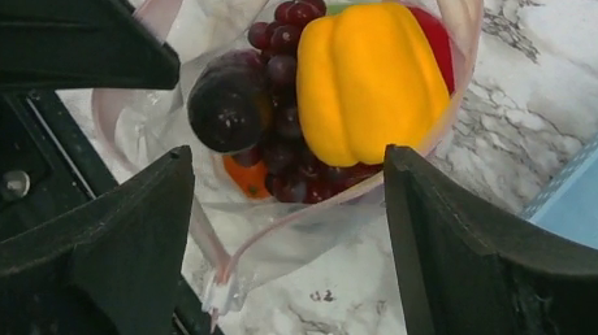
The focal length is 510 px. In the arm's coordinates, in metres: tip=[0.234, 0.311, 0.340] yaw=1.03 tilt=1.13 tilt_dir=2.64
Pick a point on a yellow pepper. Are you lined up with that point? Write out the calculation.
Yellow pepper: at (372, 87)
Where the gripper would land if lowered straight down: (326, 191)
Offset right in the picture: about 0.028 m
Offset up in the picture: about 0.045 m
Picture right, in the arm's axes = (cos(yaw), sin(yaw)) = (cos(1.03), sin(1.03)) = (0.515, 0.857)
Picture up, in the arm's axes = (-sin(yaw), cos(yaw)) = (-0.857, 0.515)
Move = offset right * picture right + offset up * picture up = 0.028 * (0.515, 0.857) + 0.045 * (-0.857, 0.515) = (-0.024, 0.047) m
New position = tip + move = (0.234, 0.311) + (-0.024, 0.047) = (0.210, 0.358) m
Distance to move = sqrt((-0.024)^2 + 0.047^2) = 0.053 m
Lined up (within 0.02 m)? 0.053 >= 0.02, so no
